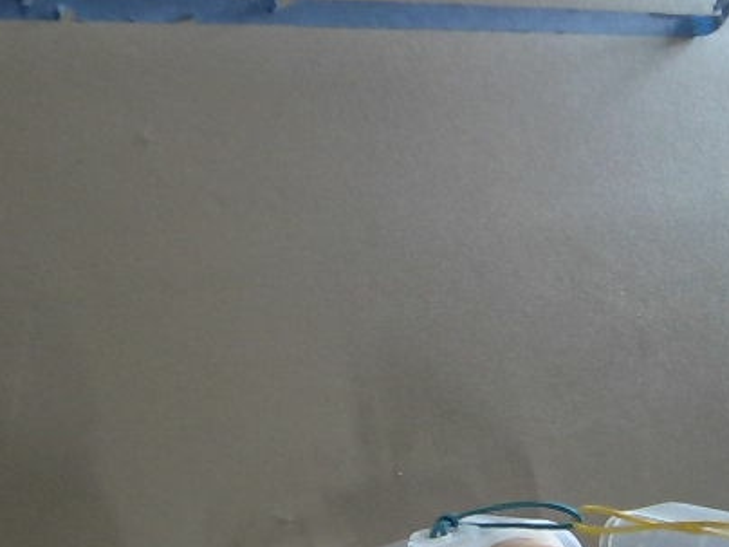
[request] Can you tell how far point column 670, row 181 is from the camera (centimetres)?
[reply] 36.9 cm
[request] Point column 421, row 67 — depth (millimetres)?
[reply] 311 mm
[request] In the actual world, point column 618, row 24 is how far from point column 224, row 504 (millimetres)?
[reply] 255 mm
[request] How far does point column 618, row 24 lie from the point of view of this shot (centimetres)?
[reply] 36.4 cm
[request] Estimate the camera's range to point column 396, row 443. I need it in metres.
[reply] 0.285 m
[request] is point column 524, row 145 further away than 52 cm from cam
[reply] No
